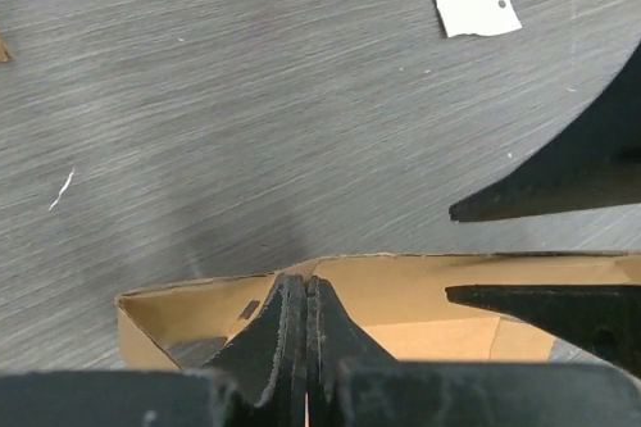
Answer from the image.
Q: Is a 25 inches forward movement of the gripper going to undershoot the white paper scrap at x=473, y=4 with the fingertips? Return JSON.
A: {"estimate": false}
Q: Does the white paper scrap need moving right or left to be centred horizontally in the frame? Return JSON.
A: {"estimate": "left"}
